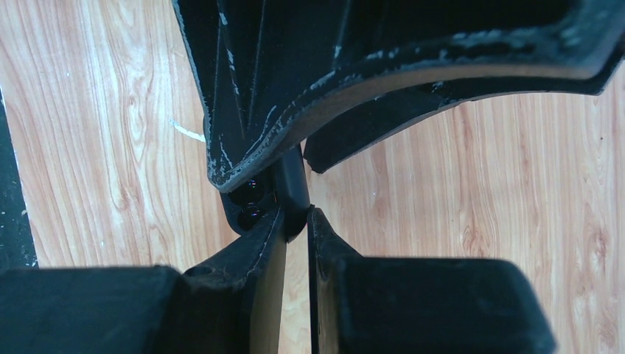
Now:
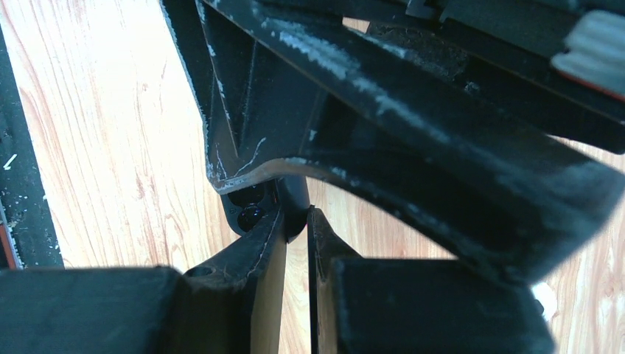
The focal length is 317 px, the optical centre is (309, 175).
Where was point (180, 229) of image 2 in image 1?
[165, 240]
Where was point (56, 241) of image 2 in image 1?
[34, 258]
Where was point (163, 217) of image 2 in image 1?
[148, 227]
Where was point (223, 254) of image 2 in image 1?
on the gripper
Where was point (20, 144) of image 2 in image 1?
[1, 158]
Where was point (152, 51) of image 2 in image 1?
[139, 67]
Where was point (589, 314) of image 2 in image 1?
[566, 314]
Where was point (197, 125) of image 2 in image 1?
[182, 134]
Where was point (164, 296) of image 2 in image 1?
on the gripper
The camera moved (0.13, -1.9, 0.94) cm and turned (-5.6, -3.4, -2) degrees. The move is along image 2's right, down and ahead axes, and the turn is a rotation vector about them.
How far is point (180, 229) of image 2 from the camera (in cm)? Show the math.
Same point in image 1: (165, 240)
Lens distortion: small
With the camera's turn undone = (165, 240) rotated by (5.6, 3.4, 2) degrees = (187, 203)
Shift in y = 203 - 229 = -26 px
Pixels from centre = 203 - 175 = 28 px
Depth = (focal length · move down - pixels from centre · move ahead) / shift = (317 · (-1.9) - 28 · 0.94) / (-26) = (-602.3 - 26.32) / (-26) = -628.62 / (-26) = 24.2 cm
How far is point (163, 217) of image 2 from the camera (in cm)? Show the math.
Same point in image 1: (148, 227)
Lens distortion: small
With the camera's turn undone = (148, 227) rotated by (5.6, 3.4, 2) degrees = (171, 190)
Shift in y = 190 - 217 = -27 px
Pixels from centre = 190 - 175 = 15 px
Depth = (focal length · move down - pixels from centre · move ahead) / shift = (317 · (-1.9) - 15 · 0.94) / (-27) = (-602.3 - 14.1) / (-27) = -616.4 / (-27) = 22.8 cm
